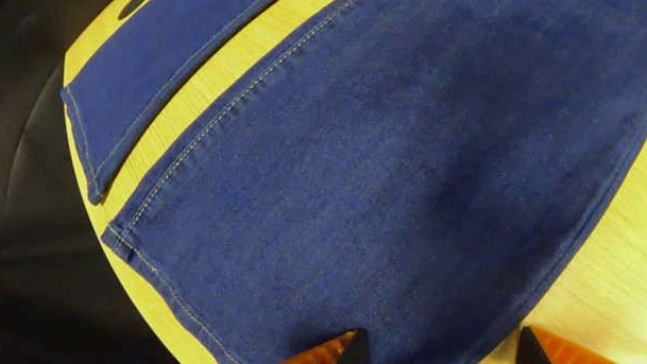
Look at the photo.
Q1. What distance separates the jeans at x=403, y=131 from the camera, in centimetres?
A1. 14.0 cm.

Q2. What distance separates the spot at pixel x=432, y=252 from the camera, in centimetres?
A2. 12.5 cm.

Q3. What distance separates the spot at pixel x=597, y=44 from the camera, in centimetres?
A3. 11.7 cm.

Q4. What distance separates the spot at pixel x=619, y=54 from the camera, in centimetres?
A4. 11.2 cm.

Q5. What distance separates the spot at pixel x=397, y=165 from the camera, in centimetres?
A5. 13.7 cm.

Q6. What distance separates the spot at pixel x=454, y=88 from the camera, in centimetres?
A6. 13.7 cm.

